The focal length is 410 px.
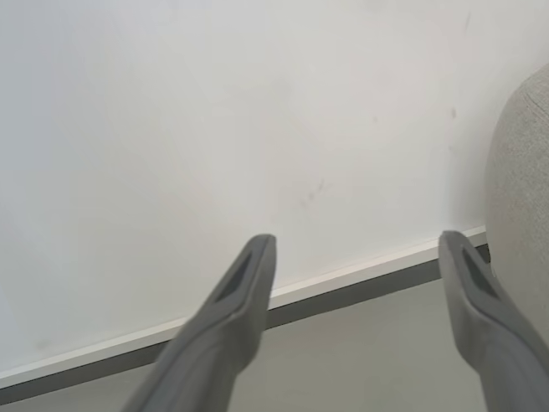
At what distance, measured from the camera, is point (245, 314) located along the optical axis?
3.57 inches

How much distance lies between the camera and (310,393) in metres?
0.522

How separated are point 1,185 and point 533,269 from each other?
567 mm

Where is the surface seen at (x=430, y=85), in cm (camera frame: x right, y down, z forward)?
(16.7, -13.2, 42.5)

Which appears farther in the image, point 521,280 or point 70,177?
point 70,177

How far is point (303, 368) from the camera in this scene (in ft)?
1.833

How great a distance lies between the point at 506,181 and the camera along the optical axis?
291 mm

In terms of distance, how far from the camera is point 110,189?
1.743 feet

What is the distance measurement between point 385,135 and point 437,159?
0.237 ft

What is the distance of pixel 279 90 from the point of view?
0.448 m

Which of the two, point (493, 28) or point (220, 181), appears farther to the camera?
point (220, 181)

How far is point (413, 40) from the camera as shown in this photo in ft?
1.325

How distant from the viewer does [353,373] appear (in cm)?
51.3

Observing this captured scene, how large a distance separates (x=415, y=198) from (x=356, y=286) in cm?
16.3

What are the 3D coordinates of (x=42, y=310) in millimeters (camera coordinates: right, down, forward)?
(-319, 148, 645)

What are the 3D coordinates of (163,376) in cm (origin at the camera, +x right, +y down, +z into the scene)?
(-1.9, 3.0, 7.6)

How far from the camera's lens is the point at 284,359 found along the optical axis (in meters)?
0.583

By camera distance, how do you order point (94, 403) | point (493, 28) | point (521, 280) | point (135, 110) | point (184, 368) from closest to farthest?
point (184, 368), point (521, 280), point (493, 28), point (135, 110), point (94, 403)

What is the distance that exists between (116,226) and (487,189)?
441mm

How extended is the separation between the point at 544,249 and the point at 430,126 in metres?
0.245

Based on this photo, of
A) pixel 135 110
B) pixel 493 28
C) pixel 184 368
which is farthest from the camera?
pixel 135 110

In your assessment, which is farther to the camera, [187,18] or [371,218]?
[371,218]

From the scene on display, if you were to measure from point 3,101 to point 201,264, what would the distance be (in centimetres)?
26.9
